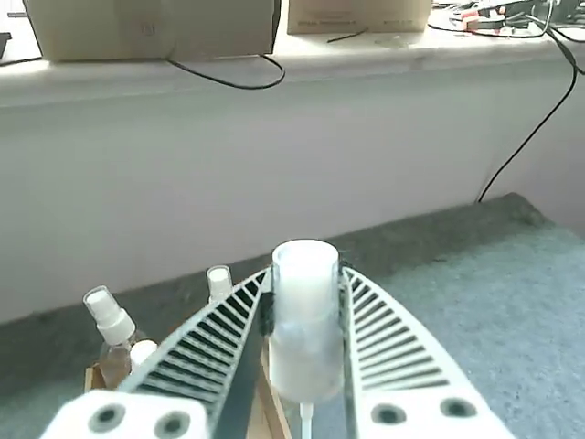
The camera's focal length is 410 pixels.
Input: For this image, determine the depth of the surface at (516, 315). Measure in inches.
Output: around 19.5 in
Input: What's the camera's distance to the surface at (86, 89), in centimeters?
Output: around 33.6 cm
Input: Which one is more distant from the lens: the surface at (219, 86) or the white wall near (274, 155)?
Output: the white wall near (274, 155)
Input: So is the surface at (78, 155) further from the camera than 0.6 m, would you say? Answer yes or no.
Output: no
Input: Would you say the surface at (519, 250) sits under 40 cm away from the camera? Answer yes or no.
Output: no
